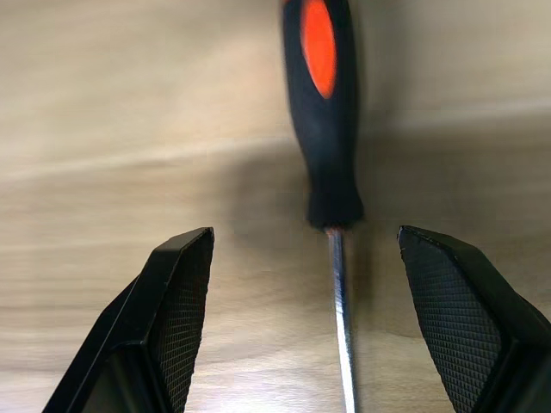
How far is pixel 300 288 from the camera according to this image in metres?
0.118

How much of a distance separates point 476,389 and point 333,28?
99 millimetres

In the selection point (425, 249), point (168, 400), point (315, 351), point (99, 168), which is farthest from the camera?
point (99, 168)

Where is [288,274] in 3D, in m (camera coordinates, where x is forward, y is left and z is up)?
(0.119, -0.005, -0.023)

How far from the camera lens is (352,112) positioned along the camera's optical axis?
0.108 meters

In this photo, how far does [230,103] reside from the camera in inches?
5.23

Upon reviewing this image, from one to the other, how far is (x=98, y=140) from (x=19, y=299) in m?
0.075

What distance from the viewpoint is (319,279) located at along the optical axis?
11.7 cm

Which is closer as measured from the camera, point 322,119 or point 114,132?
point 322,119

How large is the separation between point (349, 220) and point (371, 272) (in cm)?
2.0

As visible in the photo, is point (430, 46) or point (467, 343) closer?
point (467, 343)

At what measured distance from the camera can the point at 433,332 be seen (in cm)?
8.2

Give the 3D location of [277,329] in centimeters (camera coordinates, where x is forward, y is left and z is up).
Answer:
(11.7, -0.1, -4.2)

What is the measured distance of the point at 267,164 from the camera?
0.128 meters

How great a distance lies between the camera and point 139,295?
0.215 feet

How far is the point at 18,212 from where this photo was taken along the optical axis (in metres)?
0.145

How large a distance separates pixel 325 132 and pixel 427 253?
1.84 inches

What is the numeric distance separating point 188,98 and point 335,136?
6.5 cm

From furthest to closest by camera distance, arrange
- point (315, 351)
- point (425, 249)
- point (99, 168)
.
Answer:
point (99, 168) → point (315, 351) → point (425, 249)

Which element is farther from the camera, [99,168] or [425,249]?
[99,168]

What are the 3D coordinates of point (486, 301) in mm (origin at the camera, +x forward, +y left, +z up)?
(64, -40, -18)

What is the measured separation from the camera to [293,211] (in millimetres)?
123

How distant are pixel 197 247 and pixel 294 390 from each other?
0.064m
